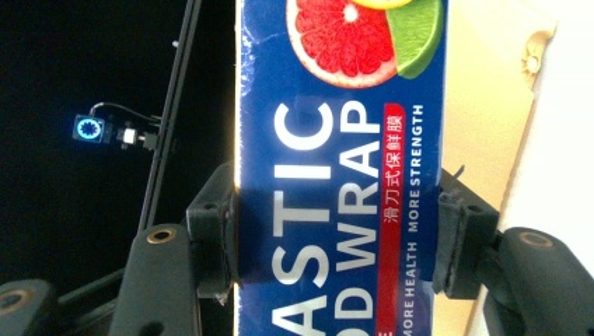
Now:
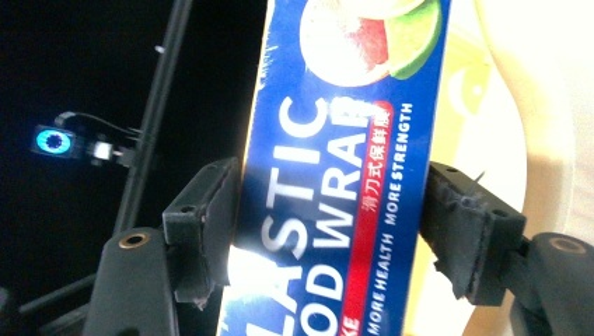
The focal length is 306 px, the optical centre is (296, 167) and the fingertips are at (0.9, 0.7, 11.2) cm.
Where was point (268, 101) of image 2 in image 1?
[257, 111]
